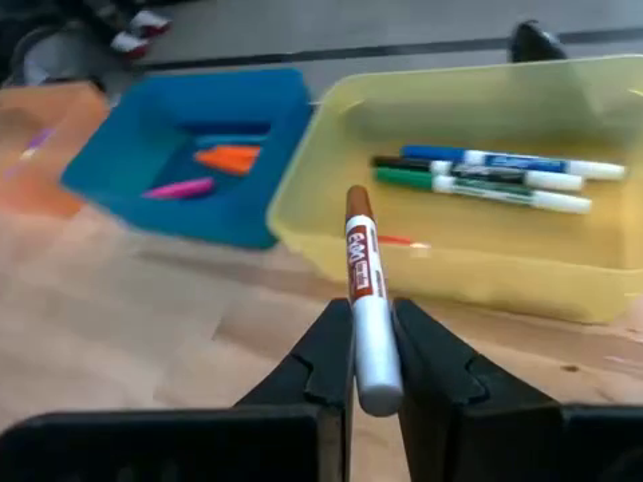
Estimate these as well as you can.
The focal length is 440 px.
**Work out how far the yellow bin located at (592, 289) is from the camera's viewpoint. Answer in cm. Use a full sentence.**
The depth of the yellow bin located at (592, 289) is 18 centimetres.

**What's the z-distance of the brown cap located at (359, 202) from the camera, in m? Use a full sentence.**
Measured from the camera, the brown cap located at (359, 202) is 0.16 metres away.

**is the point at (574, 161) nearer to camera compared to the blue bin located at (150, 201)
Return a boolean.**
true

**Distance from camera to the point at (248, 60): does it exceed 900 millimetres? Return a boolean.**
true

